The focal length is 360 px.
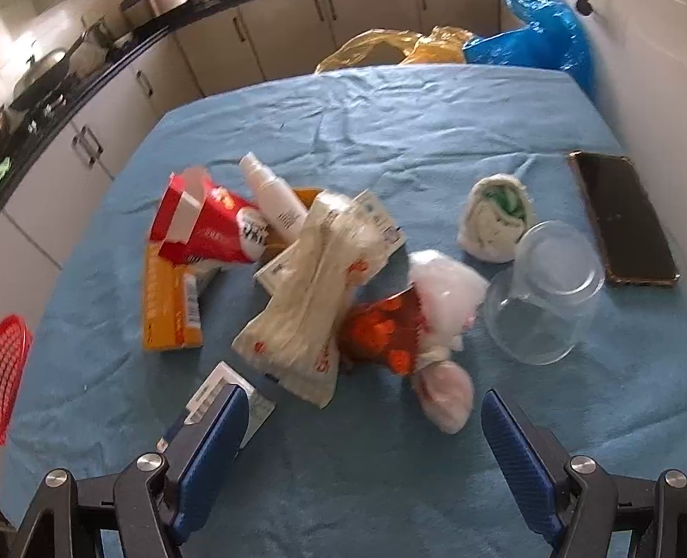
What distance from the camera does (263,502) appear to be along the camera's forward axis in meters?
0.197

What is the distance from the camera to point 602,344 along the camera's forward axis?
0.206 m

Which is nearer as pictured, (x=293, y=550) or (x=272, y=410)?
(x=293, y=550)

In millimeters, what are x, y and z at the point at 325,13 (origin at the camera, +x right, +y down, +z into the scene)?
(-91, -1094, 1176)

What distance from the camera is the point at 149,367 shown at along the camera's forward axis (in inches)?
10.72

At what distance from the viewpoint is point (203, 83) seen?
1.496 metres

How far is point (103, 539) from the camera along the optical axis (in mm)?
187

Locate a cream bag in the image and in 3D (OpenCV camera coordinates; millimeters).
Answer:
(312,299), at (-19, 13, 219)

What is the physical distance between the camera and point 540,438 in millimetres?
78

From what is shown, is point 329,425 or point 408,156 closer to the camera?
point 329,425

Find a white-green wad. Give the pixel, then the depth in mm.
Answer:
(495, 218), 238 mm

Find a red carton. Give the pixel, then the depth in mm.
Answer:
[207,226], 246 mm

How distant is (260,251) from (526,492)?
0.806ft

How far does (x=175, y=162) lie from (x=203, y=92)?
4.701 feet

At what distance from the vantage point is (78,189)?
922mm

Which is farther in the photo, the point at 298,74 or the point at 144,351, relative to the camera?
the point at 298,74

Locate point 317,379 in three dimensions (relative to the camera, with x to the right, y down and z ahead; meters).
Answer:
(-0.017, 0.064, 0.222)

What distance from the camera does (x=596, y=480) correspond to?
5.8 cm

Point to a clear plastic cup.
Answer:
(545, 293)

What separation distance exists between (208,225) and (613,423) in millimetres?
317

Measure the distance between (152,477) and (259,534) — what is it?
168 millimetres

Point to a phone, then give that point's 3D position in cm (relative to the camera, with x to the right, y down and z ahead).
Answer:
[626, 218], at (25.6, -5.9, 24.8)

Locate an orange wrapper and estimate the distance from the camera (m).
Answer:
(388,328), 0.195 m
